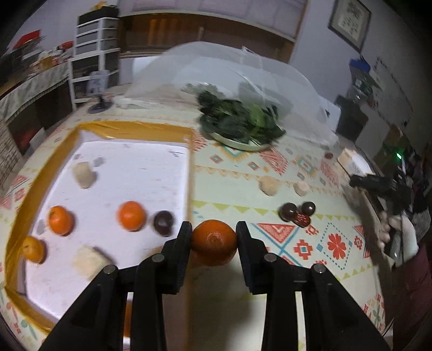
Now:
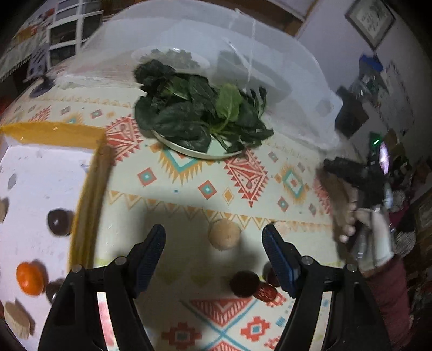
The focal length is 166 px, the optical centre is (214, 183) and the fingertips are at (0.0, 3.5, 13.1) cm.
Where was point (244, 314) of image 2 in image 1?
[293, 236]
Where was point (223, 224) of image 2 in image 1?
[268, 181]
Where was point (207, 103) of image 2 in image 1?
[246, 116]
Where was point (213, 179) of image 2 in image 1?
[255, 161]
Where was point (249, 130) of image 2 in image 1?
[272, 131]
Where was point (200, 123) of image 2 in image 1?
[243, 128]
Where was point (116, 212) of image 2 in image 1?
[203, 176]
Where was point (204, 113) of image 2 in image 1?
[245, 122]
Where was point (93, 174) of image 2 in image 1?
[190, 153]
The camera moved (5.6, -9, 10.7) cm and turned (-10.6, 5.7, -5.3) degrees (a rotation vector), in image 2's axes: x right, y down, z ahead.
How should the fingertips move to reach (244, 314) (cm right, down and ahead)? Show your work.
In image 1: (293, 236)
Lens distortion: too large to triangulate
Depth ~ 13.0 cm
Right of the camera ~ 3.1 cm
Down from the camera ~ 13.6 cm
From the fingertips = (right, down, depth) - fingertips = (3.1, 13.6, 13.0) - (0.0, 3.5, 13.1) = (3.1, 10.1, -0.1) cm
Between the fingers? no
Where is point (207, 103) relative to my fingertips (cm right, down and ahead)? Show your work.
In image 1: (246, 116)
Lens distortion: too large to triangulate
Depth ~ 18.0 cm
Right of the camera ~ -0.8 cm
Down from the camera ~ -9.5 cm
From the fingertips = (right, down, depth) - fingertips = (-0.8, -9.5, 18.0) - (0.0, 3.5, 13.1) = (-0.8, -13.0, 4.9) cm
Between the fingers? no
